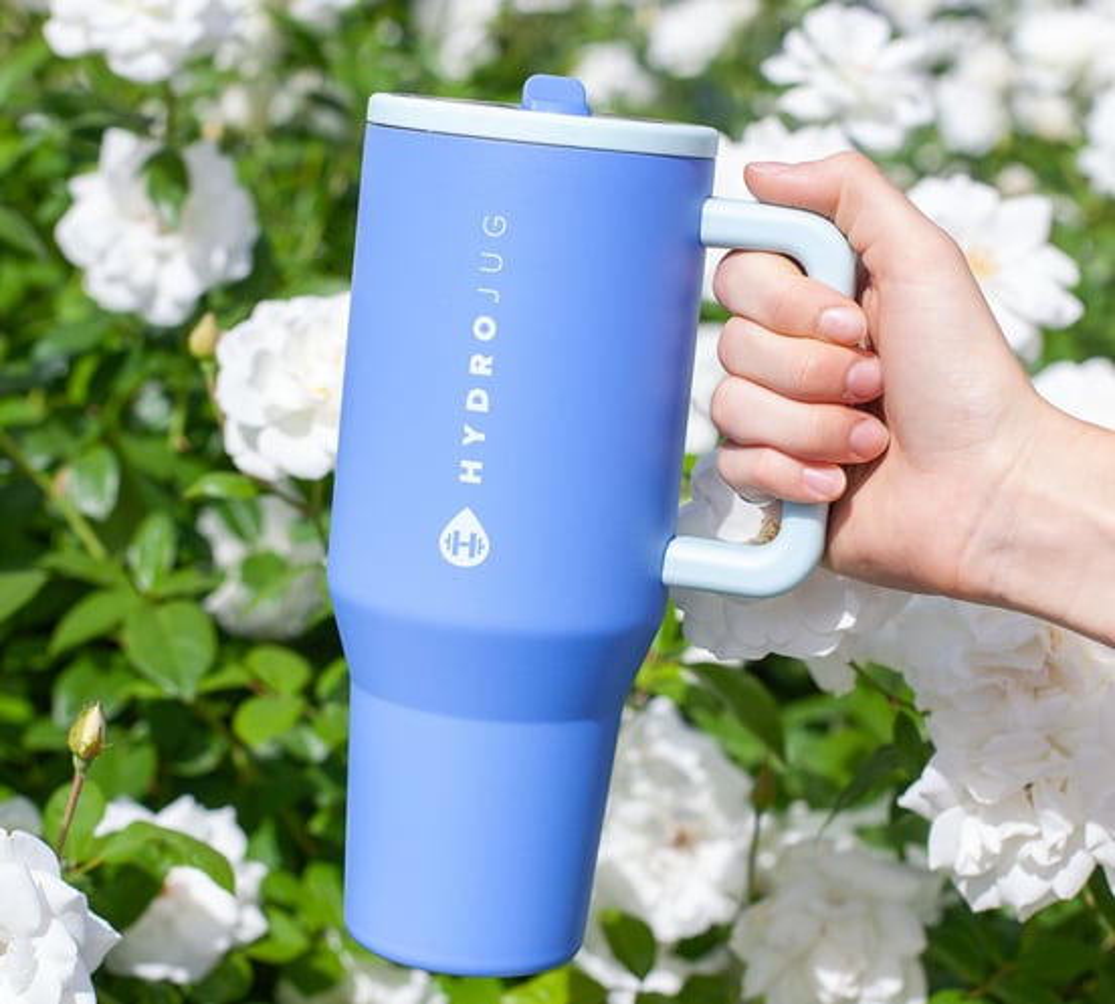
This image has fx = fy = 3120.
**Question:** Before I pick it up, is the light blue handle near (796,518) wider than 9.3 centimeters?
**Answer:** no

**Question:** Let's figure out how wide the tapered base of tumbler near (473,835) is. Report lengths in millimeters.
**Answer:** ~73 millimeters

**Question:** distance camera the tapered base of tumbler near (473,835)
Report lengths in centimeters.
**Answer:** ~88.2 centimeters

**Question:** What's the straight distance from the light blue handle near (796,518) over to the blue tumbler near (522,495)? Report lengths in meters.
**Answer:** ~0.090 meters

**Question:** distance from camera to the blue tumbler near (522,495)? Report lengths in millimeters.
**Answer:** ~850 millimeters

